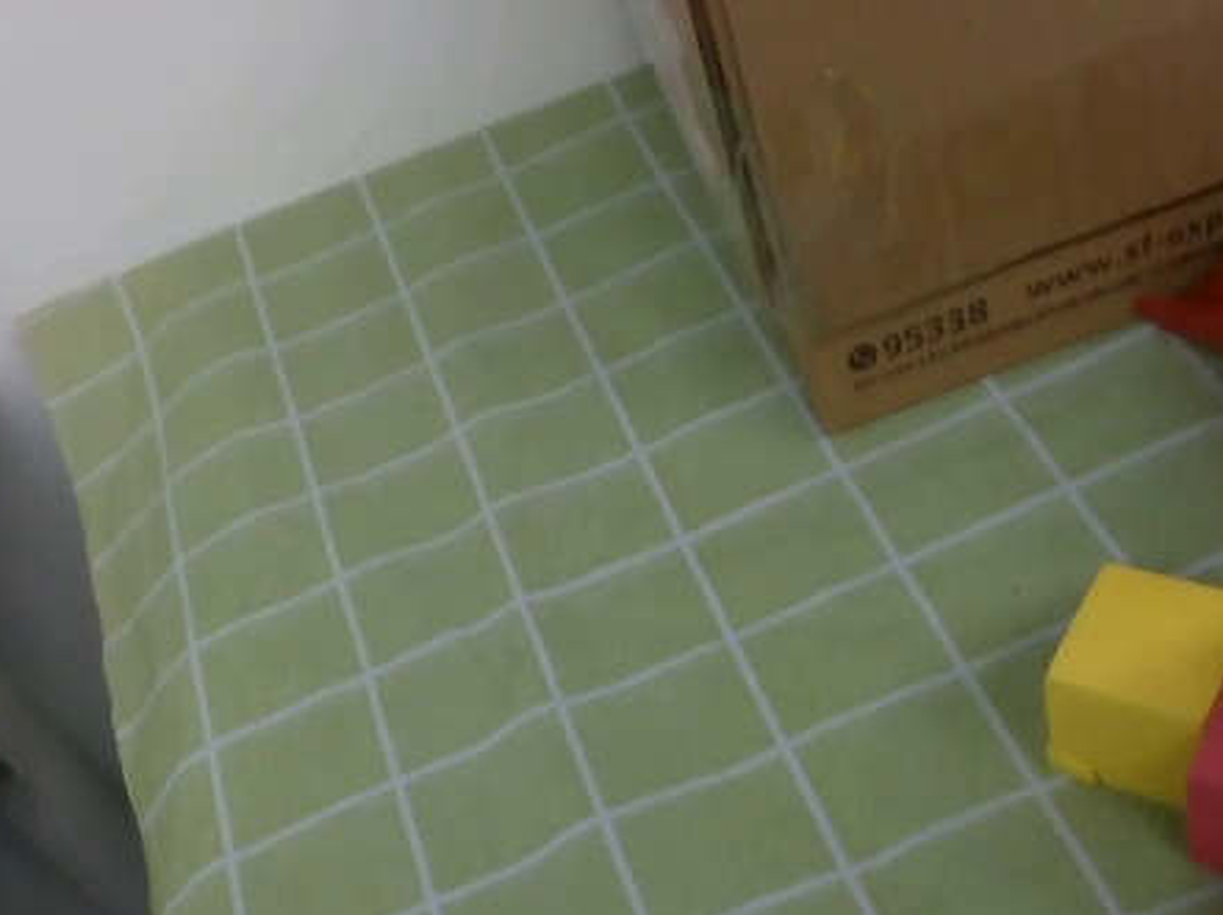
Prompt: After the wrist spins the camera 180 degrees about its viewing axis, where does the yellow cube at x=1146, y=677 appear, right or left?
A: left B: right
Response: A

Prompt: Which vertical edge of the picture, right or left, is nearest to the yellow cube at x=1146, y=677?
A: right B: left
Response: A

